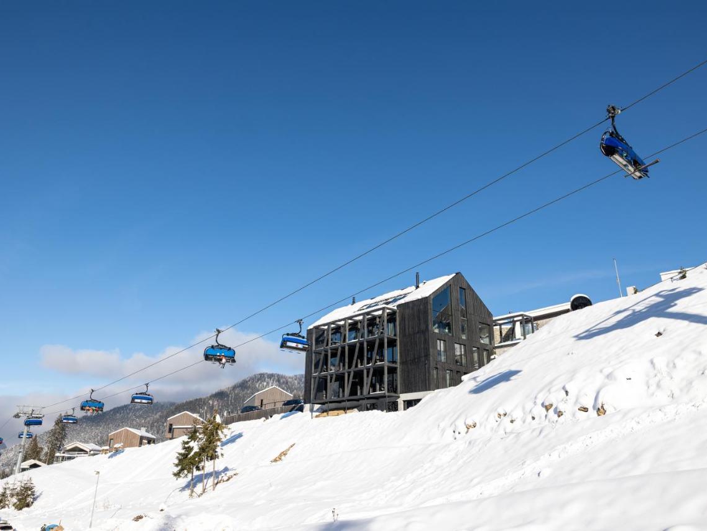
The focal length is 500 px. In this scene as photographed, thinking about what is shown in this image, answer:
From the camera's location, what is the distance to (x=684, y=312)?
21.6 metres

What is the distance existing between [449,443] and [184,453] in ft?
76.1

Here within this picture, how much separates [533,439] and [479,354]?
1251 inches

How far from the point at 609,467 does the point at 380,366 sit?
32872 millimetres

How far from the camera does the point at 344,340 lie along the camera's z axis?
49.4 meters

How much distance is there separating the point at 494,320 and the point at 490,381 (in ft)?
87.0

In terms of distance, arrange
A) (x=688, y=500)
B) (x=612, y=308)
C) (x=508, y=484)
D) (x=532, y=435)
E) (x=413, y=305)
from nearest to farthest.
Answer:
(x=688, y=500), (x=508, y=484), (x=532, y=435), (x=612, y=308), (x=413, y=305)

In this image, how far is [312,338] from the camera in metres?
53.3

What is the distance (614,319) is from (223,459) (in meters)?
33.2

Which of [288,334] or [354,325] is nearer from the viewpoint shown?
[288,334]

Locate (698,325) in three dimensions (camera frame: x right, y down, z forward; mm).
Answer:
(13419, 2358, 19389)

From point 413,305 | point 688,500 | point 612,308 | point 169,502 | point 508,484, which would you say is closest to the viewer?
point 688,500

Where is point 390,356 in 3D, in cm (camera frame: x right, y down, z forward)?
(340, 843, 4637)

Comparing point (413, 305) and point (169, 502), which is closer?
point (169, 502)

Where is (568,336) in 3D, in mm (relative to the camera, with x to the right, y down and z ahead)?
(11933, 3949, 27713)

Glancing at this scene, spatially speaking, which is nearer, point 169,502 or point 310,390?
point 169,502

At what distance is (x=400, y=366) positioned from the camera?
147 feet

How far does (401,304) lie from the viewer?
47118 mm

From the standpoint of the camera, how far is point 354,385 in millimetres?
48055

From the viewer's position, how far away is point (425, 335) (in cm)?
4423

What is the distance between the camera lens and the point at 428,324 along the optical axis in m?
44.3

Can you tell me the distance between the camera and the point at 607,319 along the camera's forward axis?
89.6 ft

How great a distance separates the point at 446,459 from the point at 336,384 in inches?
1161
